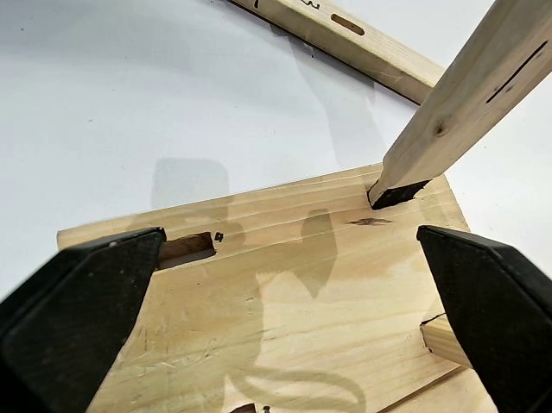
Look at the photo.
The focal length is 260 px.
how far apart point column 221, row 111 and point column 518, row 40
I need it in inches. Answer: 6.7 inches.
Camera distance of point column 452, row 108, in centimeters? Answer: 10.5 centimeters.
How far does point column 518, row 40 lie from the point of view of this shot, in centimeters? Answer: 8.0 centimeters.
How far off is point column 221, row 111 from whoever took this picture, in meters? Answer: 0.203 meters.
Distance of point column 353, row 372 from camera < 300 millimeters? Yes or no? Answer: Yes.
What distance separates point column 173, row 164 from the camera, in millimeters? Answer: 182 millimeters.
